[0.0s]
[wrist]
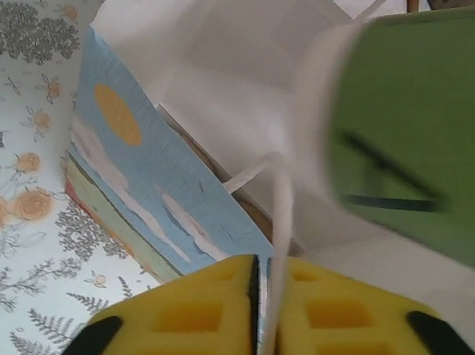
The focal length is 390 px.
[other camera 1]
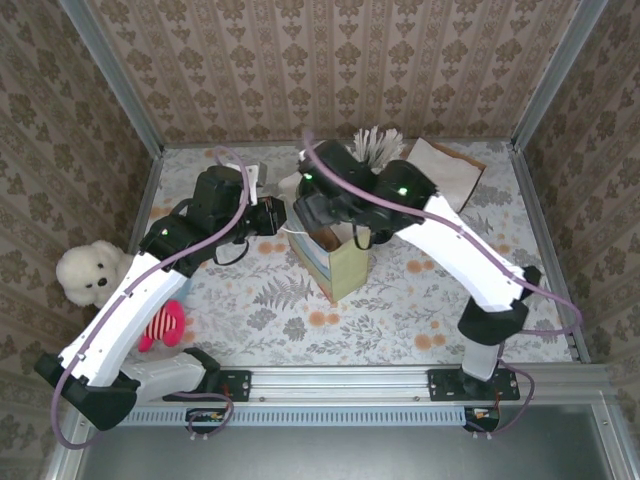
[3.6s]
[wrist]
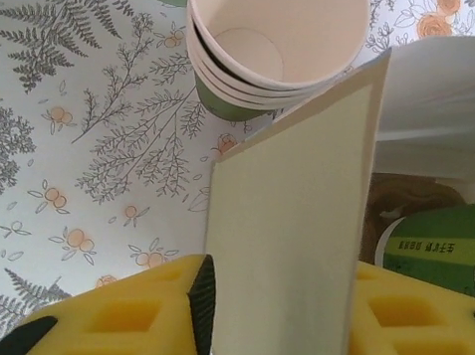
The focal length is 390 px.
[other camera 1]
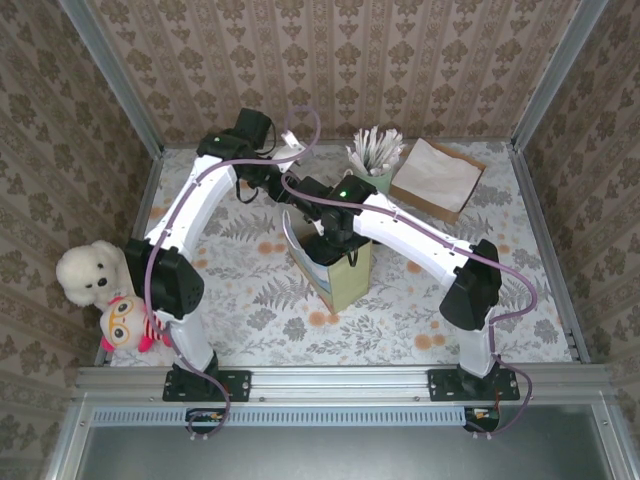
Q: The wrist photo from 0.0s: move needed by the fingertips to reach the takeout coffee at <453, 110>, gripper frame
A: Right 0.041 meters, up 0.039 meters, forward 0.009 meters.
